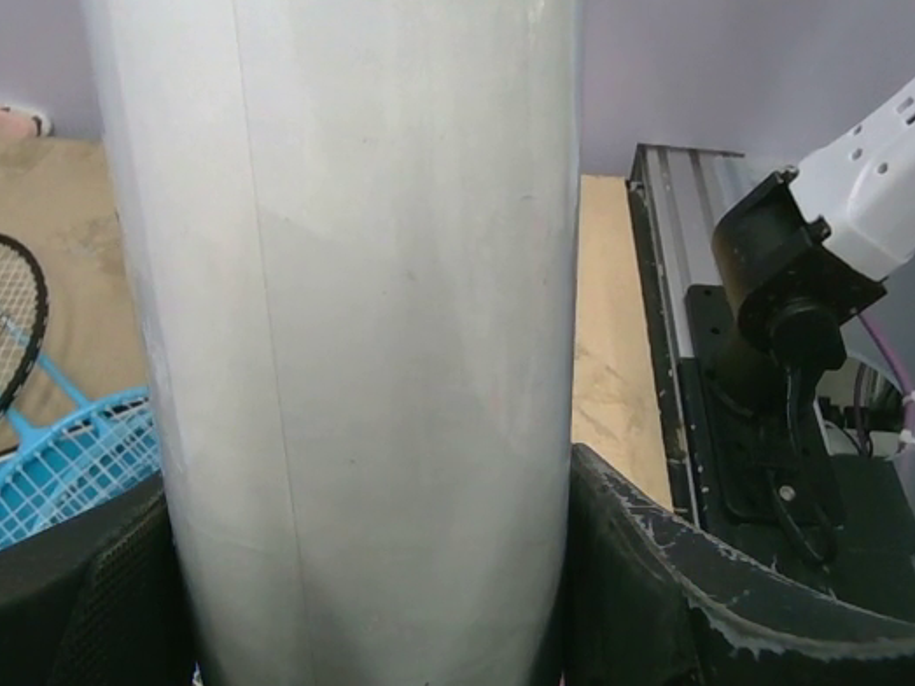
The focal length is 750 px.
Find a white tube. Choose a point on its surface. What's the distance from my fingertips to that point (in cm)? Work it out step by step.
Where the fingertips would meet: pixel (403, 462), depth ~ 14.8 cm
White tube: pixel (336, 55), depth ~ 6.8 cm
Forward = object depth - fingertip depth = 6.8 - 14.8 = -8.0 cm
Right of the fingertips ~ -0.2 cm
Down from the fingertips ~ -5.0 cm
Straight-line distance = sqrt(forward**2 + right**2 + down**2) = sqrt((-8.0)**2 + (-0.2)**2 + (-5.0)**2) = 9.4 cm
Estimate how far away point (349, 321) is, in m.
0.076
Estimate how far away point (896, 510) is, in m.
0.442
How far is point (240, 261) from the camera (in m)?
0.075
